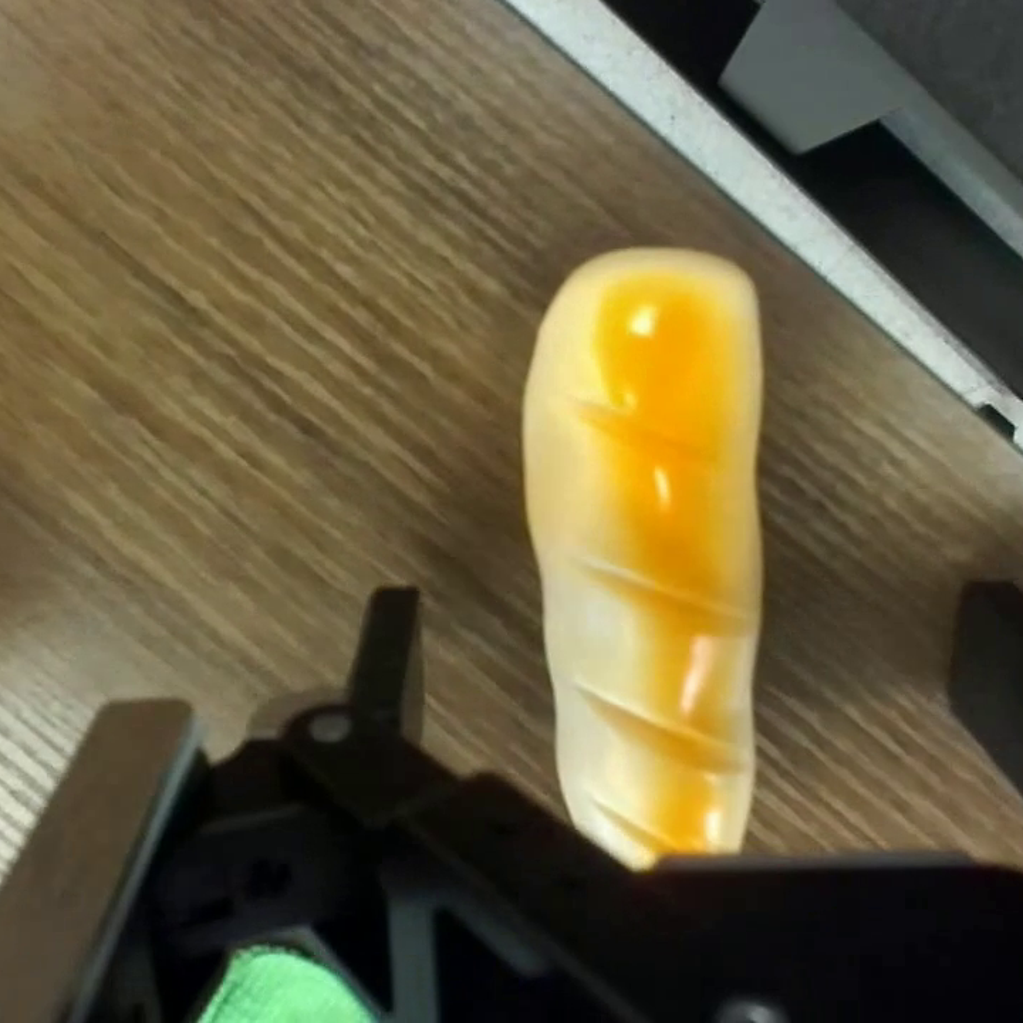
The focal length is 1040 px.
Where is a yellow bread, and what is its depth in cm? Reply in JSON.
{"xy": [650, 554], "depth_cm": 13.9}
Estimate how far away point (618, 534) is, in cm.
14.0
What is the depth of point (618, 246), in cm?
15.0
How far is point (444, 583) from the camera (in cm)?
16.6
